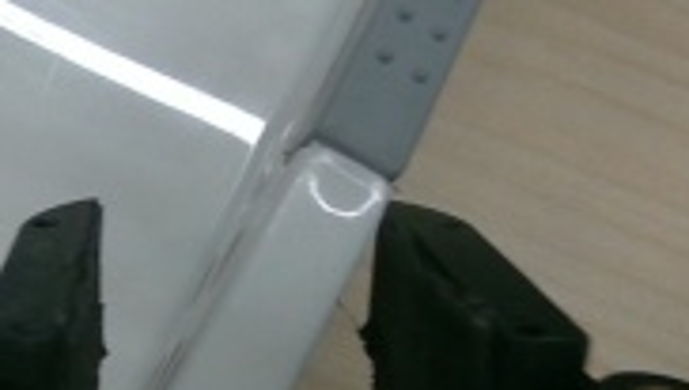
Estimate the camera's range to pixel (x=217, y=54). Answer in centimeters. 18.5 cm
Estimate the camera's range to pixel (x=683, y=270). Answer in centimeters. 19.4 cm
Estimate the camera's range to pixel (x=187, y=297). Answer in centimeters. 16.6 cm
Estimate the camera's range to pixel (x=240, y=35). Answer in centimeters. 18.8 cm
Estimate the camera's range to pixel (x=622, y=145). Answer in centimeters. 20.1 cm
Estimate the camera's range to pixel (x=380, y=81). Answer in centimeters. 8.4 cm
